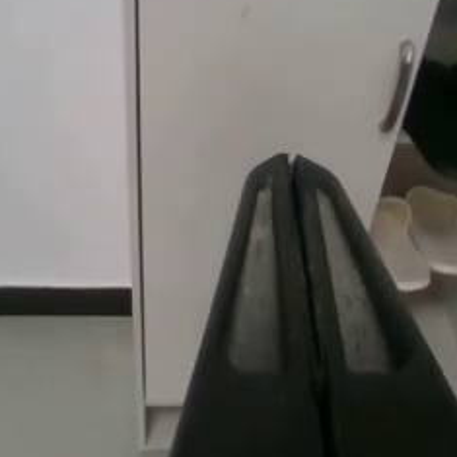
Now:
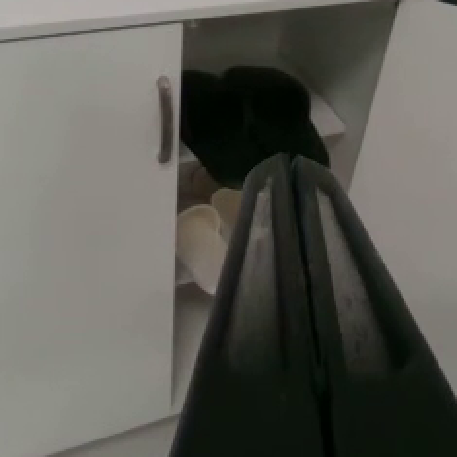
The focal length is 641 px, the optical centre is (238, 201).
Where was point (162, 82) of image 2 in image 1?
[405, 47]
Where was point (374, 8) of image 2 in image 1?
out of view
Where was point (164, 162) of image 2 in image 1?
[385, 132]
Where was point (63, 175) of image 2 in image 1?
[287, 123]
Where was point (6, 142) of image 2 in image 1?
[246, 78]
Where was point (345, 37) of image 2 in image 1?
out of view
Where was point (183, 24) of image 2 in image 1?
out of view
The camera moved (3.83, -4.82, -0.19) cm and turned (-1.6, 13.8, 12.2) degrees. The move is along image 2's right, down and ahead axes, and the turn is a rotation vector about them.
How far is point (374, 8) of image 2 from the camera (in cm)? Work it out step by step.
Same point in image 1: out of view, so can't triangulate
Depth ≈ 56.9 cm
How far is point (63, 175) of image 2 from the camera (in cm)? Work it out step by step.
Same point in image 1: (287, 123)
Lens distortion: small
Without the rotation = (287, 123) rotated by (1.6, -13.8, -12.2) degrees = (113, 111)
Shift in y = 111 - 175 = -64 px
Pixels from centre = 111 - 201 = -90 px
Depth = (focal length * move down - pixels from centre * move ahead) / shift = (641 * (-4.82) - (-90) * (-0.19)) / (-64) = (-3089.62 - 17.1) / (-64) = -3106.72 / (-64) = 48.5 cm
